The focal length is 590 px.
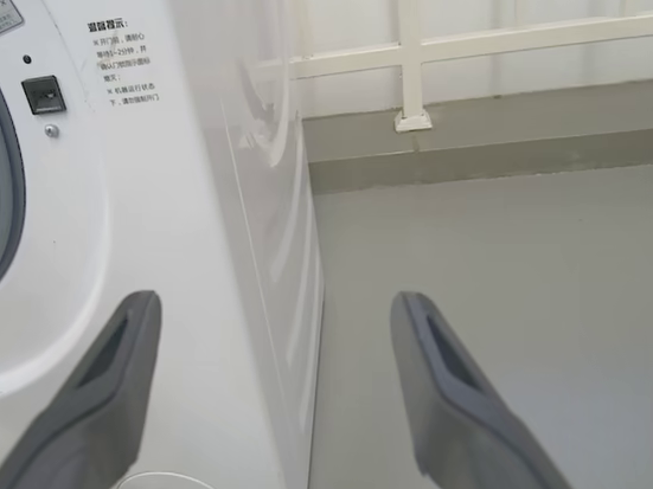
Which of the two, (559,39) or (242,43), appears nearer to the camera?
(242,43)

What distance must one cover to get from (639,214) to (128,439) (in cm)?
107.4

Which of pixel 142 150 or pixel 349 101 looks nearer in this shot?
pixel 142 150

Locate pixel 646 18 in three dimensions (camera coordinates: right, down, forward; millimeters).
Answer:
(569, -405, 1088)

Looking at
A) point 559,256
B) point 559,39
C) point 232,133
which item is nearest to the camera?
point 232,133

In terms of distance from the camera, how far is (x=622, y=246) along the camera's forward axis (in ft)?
3.08

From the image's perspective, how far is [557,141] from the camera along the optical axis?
1.15m

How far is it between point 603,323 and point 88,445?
0.82 meters

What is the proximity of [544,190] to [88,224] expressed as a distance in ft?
3.06

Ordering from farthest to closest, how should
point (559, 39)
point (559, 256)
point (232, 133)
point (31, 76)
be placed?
1. point (559, 39)
2. point (559, 256)
3. point (232, 133)
4. point (31, 76)

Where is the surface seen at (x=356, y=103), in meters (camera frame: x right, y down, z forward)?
(0.061, -0.301, 1.256)

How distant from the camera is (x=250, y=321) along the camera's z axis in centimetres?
41.1

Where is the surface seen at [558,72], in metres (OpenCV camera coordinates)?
(0.485, -0.362, 1.278)

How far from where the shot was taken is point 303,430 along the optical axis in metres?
0.61

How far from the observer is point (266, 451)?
47.1 centimetres

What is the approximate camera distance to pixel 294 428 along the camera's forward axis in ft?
1.80

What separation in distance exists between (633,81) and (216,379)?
1.21 meters

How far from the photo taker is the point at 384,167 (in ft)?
3.83

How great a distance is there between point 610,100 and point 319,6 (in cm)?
62.1

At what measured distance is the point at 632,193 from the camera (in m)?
1.08

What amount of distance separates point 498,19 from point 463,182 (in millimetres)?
319

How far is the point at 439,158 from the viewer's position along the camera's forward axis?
3.831ft
